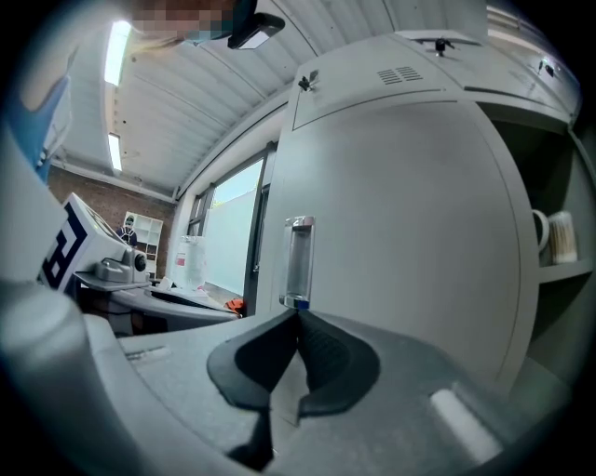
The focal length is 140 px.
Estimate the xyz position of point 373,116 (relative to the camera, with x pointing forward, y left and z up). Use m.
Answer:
(0.139, -0.099, 0.161)

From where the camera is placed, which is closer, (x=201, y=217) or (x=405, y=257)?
(x=405, y=257)

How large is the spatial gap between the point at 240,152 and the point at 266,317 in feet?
7.30

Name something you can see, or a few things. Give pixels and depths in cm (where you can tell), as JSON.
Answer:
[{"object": "upright chrome handle", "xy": [298, 263], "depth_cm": 15.8}, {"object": "grey locker door", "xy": [400, 232], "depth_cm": 10.8}, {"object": "mug", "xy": [546, 223]}]

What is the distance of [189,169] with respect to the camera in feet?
7.86

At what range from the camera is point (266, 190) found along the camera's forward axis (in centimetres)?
135.6

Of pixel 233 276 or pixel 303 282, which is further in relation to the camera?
pixel 233 276

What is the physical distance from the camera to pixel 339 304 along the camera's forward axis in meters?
0.12

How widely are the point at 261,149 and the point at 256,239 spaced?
127.6cm

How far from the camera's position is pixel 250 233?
1.33 meters

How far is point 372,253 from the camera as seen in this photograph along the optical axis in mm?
119

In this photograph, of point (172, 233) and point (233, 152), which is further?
point (172, 233)

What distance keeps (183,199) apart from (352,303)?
157.17 inches

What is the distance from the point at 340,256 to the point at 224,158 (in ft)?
7.84

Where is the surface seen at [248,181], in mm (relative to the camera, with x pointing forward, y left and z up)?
(1800, 700, 771)

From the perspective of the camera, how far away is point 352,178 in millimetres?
143

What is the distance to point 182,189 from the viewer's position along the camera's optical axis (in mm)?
2851

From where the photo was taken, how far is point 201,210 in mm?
2688
